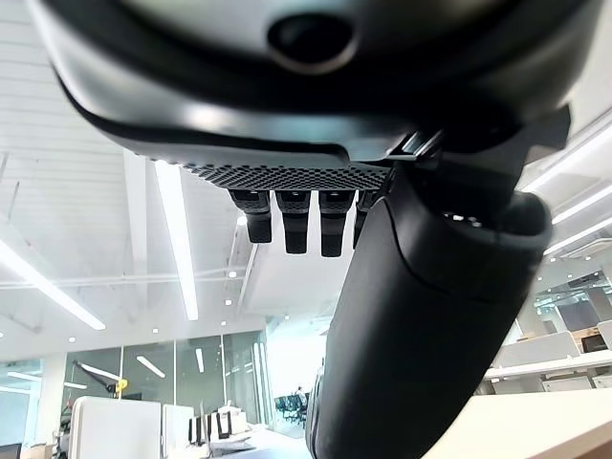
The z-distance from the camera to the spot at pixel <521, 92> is 0.04m.
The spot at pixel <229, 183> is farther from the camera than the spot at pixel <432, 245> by 0.05m.
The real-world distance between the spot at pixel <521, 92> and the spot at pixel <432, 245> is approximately 0.03m.
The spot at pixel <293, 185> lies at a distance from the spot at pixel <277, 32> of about 0.05m.
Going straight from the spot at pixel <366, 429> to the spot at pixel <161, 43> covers 0.09m.
